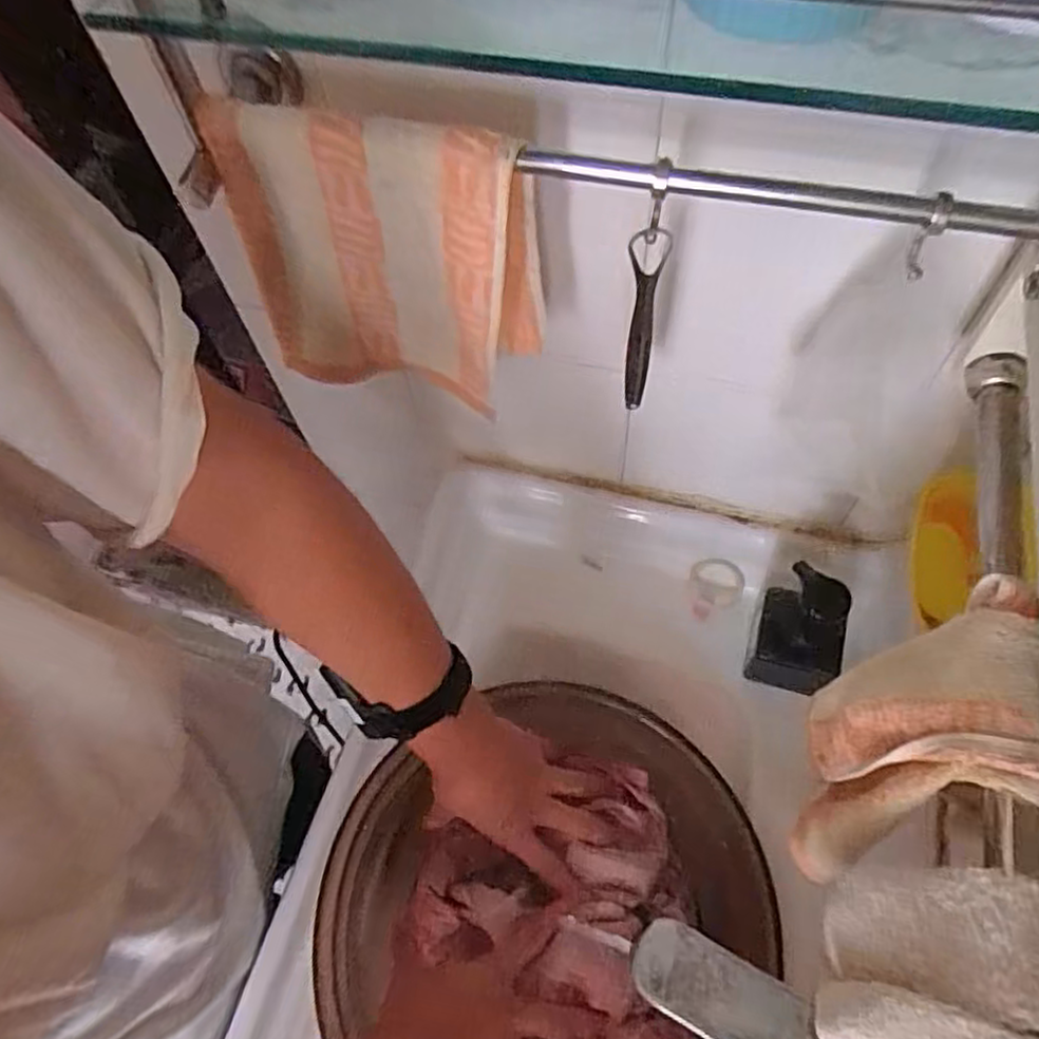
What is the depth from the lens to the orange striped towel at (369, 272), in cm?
44.6
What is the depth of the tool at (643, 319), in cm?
43.5
